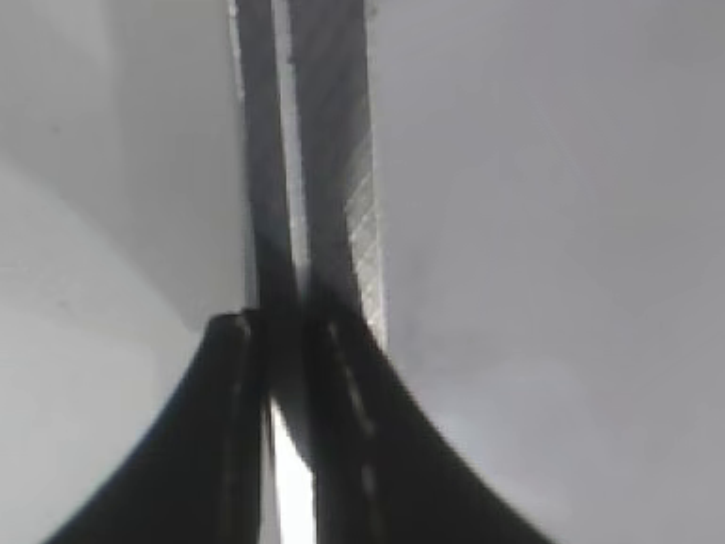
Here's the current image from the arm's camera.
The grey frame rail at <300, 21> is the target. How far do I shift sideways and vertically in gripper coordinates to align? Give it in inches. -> right 0.1 and up 1.7
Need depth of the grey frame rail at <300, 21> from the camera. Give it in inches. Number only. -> 4.7
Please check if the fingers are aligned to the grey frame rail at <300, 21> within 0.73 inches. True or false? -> False
